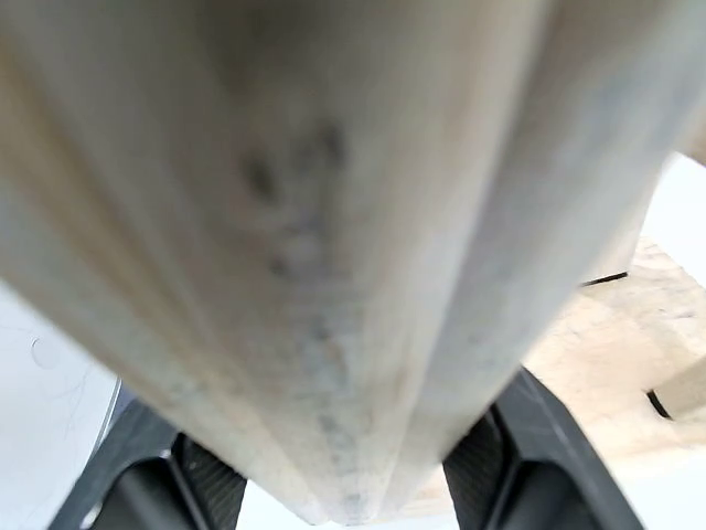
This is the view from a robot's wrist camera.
Input: Along the viewing direction, how far away is the surface at (270, 326), in inches? Leave out the unit.
Output: 1.7
Input: Along the viewing direction, how far away is the surface at (646, 375), in inches? Leave out the unit.
Output: 7.7
Input: Along the viewing direction, how far away is the surface at (641, 391), in inches? Leave out the unit.
Output: 7.5
Input: Along the viewing direction, how far away is the surface at (135, 40), in inches? Leave out the unit.
Output: 1.0
Input: Along the viewing direction, how far away is the surface at (163, 172), in inches? Leave out the unit.
Output: 1.2
